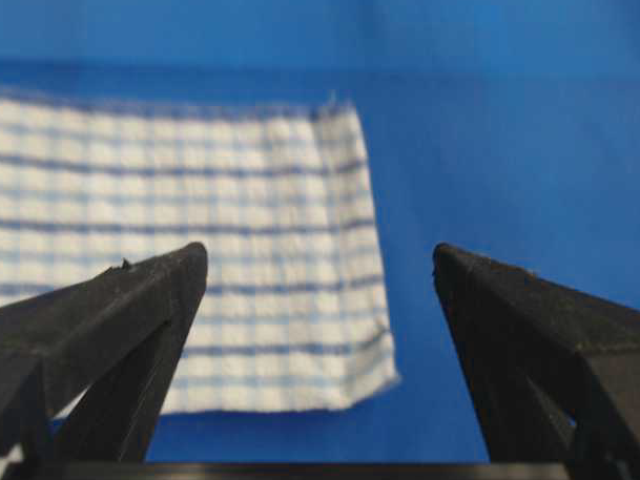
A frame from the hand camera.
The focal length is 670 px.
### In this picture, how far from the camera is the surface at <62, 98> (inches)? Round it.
roughly 12 inches

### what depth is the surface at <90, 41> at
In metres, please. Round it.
roughly 0.32 metres

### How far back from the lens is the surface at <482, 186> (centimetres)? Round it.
roughly 32 centimetres

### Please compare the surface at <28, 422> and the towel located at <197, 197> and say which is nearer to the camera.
the surface at <28, 422>

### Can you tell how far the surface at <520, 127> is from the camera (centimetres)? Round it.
roughly 34 centimetres

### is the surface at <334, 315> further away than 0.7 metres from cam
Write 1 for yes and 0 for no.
0

